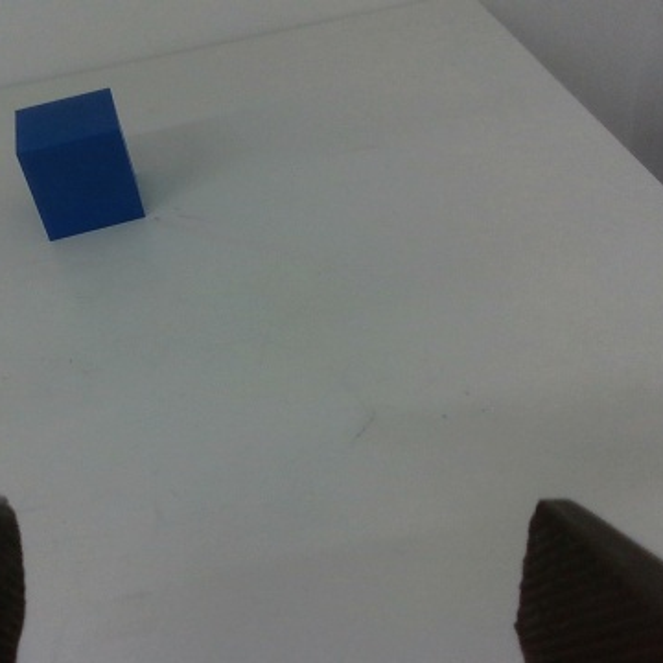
In this image, is the blue cube at (78, 164) narrower than 80 millimetres? (yes/no)

yes

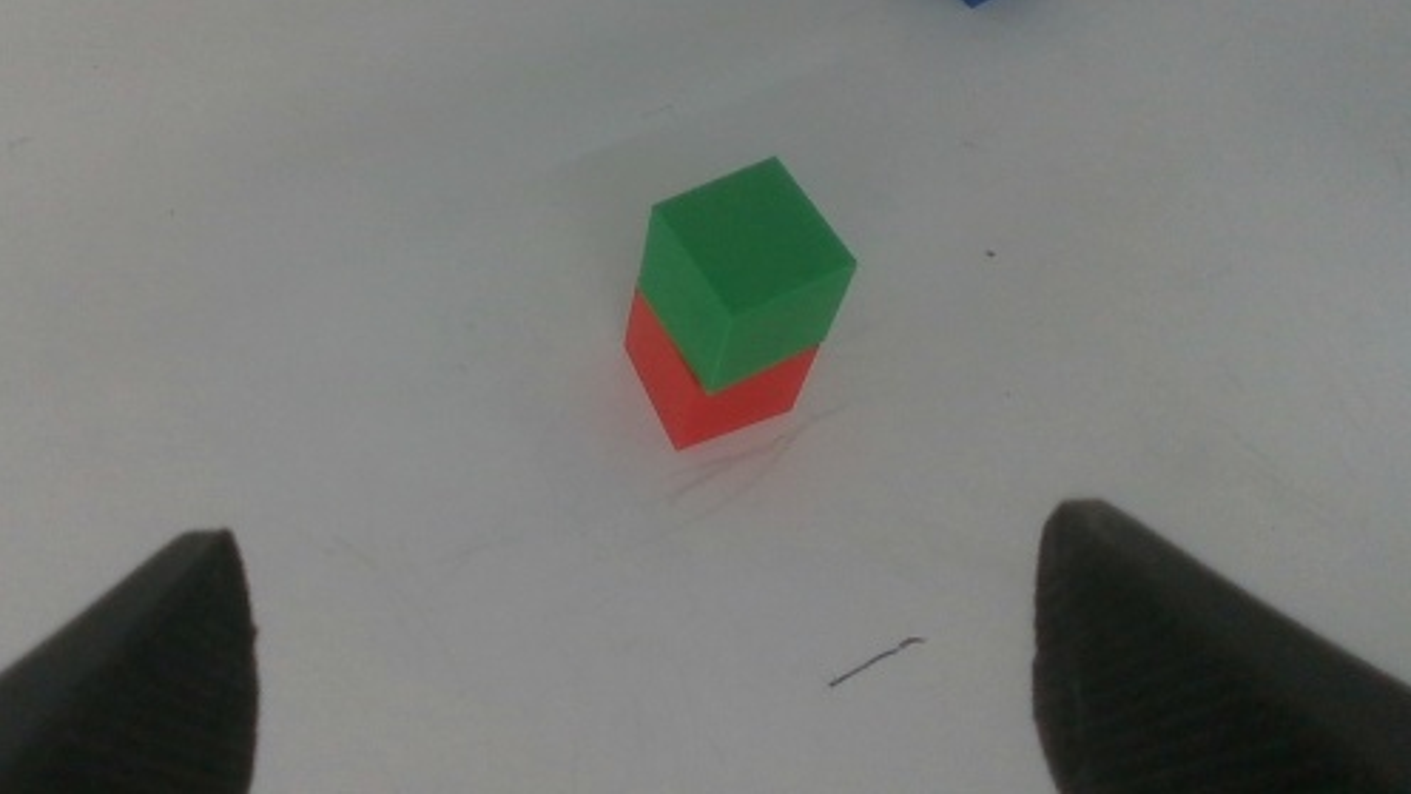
In this image, is the green cube at (749, 260) narrower than 200 millimetres? (yes/no)

yes

